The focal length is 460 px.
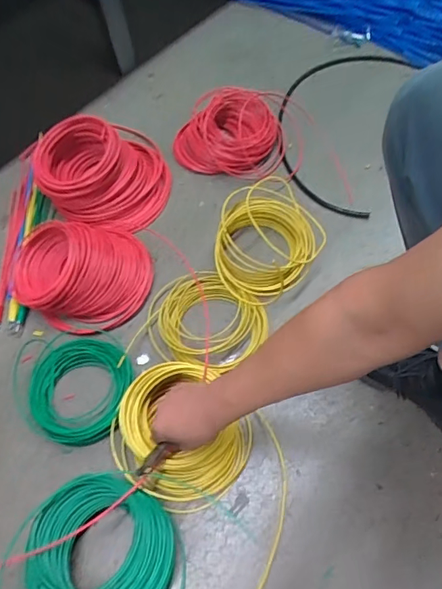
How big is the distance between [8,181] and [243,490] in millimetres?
831

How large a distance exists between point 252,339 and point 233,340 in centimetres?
5.2

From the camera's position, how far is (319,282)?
893 mm

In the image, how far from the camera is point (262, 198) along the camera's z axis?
875mm

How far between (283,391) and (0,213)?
784mm

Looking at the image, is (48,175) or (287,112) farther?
(287,112)

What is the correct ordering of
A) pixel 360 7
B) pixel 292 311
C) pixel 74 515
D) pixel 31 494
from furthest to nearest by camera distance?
pixel 360 7
pixel 292 311
pixel 31 494
pixel 74 515

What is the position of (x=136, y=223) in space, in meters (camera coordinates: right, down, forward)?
(-0.174, -0.145, 0.945)

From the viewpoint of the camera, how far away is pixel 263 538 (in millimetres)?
689

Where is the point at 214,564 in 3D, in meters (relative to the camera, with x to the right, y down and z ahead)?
(-0.010, 0.396, 0.675)

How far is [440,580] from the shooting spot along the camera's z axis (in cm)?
64.6

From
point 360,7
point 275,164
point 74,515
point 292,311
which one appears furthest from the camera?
point 360,7

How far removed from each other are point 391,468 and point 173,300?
46.2 centimetres

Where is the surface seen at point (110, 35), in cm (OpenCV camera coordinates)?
(-24.0, -56.4, 100.3)

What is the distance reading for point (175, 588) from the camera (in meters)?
0.669

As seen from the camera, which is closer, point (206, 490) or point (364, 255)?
point (206, 490)

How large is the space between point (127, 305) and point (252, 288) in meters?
0.234

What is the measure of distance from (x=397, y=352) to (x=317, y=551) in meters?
0.407

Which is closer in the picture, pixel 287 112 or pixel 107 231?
pixel 107 231

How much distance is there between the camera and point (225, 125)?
1073 mm

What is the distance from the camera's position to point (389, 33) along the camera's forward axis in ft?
3.960

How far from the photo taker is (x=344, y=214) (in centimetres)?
92.1

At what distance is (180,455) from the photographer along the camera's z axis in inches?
26.79
